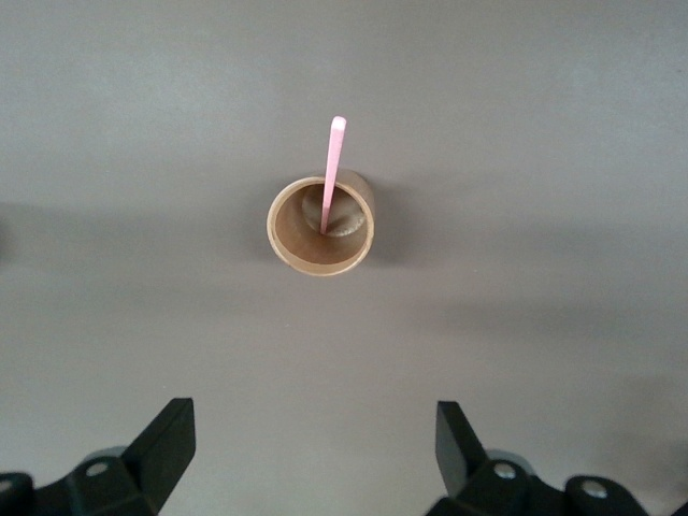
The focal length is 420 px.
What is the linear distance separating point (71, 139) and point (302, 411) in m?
0.411

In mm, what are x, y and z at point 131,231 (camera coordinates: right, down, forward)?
(-247, -32, 474)

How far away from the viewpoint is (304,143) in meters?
0.431

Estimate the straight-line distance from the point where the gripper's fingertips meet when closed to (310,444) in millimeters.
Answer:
413

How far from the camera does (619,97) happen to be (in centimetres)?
39.4

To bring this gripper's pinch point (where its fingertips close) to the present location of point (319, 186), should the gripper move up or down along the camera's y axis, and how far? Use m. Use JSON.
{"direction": "up", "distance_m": 0.135}

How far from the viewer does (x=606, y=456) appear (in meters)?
0.503

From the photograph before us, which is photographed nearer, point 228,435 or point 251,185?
point 251,185

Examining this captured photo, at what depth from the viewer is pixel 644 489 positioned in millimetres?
511

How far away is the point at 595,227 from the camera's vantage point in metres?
0.429

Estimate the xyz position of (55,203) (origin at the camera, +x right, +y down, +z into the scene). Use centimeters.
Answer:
(-33.4, -6.4, 47.3)

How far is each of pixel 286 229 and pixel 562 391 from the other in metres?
0.375

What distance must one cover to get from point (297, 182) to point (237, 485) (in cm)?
45.6

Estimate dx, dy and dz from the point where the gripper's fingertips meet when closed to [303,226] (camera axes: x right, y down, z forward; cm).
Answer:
(-3.3, -9.3, 25.7)

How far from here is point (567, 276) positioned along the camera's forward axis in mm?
446

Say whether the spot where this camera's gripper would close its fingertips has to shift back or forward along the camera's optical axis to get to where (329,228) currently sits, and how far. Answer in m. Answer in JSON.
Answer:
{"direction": "forward", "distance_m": 0.279}

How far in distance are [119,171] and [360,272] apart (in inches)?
11.36

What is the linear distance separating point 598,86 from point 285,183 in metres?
0.321

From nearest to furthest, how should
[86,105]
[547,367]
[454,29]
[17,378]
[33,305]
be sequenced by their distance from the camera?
[454,29] → [86,105] → [547,367] → [33,305] → [17,378]

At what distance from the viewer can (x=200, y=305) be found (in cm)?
49.3

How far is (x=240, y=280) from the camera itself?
1.573 feet

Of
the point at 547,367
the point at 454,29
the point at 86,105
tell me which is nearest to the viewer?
the point at 454,29

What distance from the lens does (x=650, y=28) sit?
37.7 centimetres

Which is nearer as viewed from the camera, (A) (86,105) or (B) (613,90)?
(B) (613,90)

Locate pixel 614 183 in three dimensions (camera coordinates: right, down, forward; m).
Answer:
(0.270, -0.077, 0.416)

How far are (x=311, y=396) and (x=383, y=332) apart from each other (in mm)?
125

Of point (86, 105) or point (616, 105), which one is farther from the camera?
point (86, 105)
